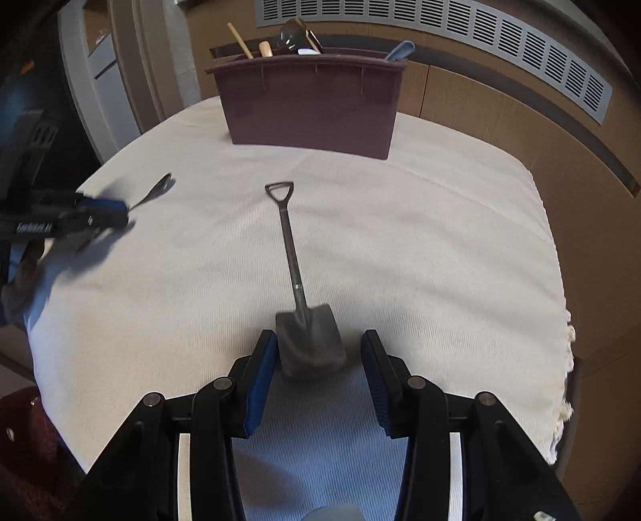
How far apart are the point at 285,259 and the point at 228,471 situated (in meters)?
0.122

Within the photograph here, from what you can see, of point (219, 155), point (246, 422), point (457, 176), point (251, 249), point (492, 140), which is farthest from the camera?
point (492, 140)

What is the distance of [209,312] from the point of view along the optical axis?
0.131 m

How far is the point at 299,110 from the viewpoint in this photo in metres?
0.198

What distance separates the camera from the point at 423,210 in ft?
0.586

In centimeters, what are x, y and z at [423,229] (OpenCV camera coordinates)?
(7.6, -3.1, 16.6)

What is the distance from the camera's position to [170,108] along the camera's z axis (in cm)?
38.0

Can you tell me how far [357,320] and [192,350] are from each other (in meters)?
0.092

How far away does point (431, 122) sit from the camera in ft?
0.975

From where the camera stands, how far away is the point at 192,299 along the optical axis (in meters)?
0.136

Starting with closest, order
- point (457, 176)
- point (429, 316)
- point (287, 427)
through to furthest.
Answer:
point (287, 427) → point (429, 316) → point (457, 176)

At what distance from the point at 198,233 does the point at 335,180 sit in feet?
0.387

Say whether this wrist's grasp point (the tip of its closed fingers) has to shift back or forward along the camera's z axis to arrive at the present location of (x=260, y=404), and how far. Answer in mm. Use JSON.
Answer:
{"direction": "back", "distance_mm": 47}

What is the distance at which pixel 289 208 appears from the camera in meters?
0.179

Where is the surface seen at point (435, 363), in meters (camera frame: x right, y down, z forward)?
(0.061, 0.048, 0.113)

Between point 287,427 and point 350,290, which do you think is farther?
point 350,290

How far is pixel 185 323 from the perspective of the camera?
0.417 ft

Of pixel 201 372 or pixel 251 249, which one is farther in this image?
pixel 251 249

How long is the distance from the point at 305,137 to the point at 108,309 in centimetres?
23.4

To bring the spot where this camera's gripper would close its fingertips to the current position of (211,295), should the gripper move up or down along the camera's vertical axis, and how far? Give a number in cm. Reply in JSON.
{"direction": "up", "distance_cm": 2.2}

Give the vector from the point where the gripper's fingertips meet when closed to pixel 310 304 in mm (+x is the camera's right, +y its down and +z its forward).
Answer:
(-6, -19, 5)

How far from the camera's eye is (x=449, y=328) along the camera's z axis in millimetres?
124

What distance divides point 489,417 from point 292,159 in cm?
24.2

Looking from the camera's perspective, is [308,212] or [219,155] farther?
[219,155]

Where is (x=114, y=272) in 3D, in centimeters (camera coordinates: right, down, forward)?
(-16.4, 0.1, 14.7)

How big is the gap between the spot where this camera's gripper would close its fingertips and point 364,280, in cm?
4.3
